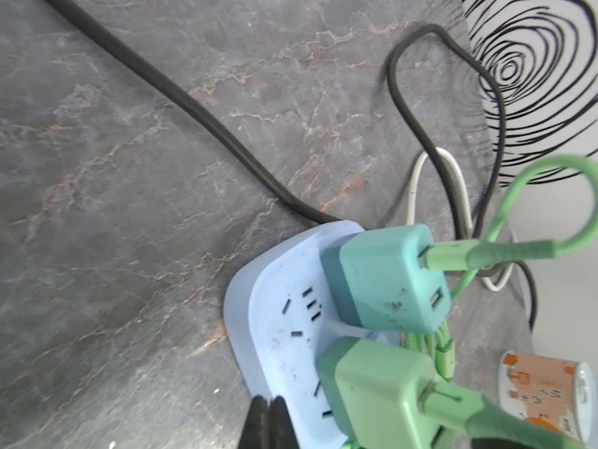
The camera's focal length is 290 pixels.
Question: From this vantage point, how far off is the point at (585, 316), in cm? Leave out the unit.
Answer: 43.1

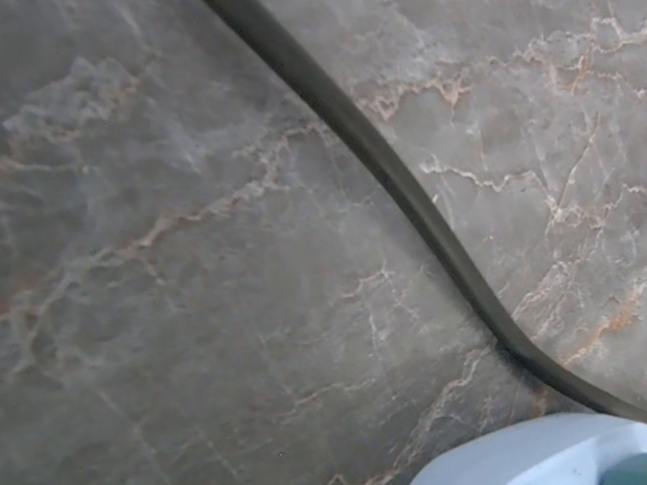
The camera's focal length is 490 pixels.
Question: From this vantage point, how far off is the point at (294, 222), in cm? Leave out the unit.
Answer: 11.1

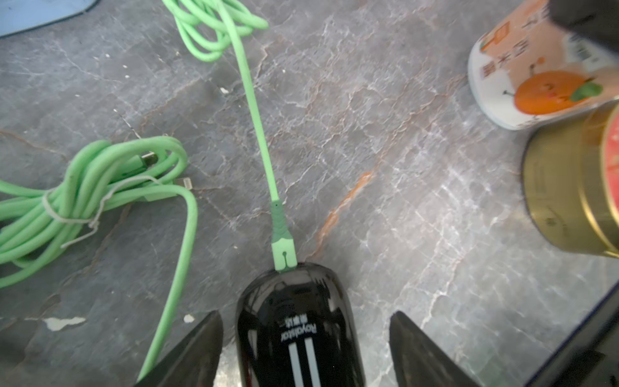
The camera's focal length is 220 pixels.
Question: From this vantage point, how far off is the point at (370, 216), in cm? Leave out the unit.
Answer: 13.6

